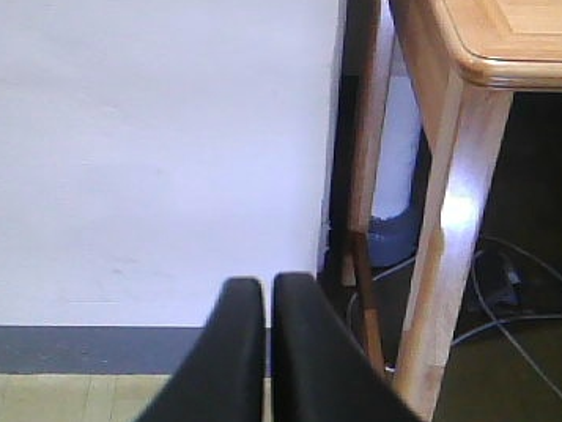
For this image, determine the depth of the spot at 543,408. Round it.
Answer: 49in.
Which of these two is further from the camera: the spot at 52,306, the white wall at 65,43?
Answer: The spot at 52,306.
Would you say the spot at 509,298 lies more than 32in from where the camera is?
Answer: Yep.
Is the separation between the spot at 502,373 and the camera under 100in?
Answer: Yep.
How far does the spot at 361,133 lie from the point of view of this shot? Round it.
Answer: 47in.
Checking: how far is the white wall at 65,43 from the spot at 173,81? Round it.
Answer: 5in.
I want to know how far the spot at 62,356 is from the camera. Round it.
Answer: 47in.
